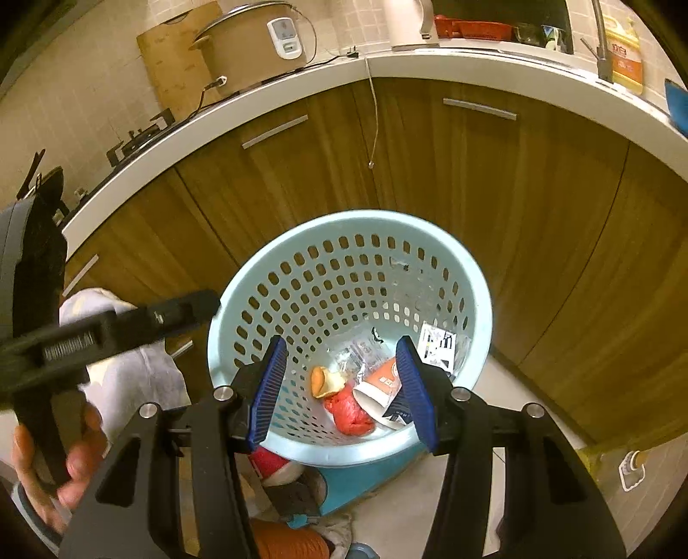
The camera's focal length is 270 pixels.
Of the point at column 486, row 219 and the point at column 546, row 423, the camera is farther from the point at column 486, row 219.
In this photo, of the point at column 137, row 177 and the point at column 295, row 173, the one closer to the camera is the point at column 137, row 177.
Taking depth into account, the point at column 462, row 221 and the point at column 137, row 177 are 0.65 metres apart.
Seen from the camera, the point at column 179, row 248 lies at a depth of 0.46 metres.
With the point at column 290, row 402 set to zero depth, the point at column 462, row 221 sits at 0.24 metres.
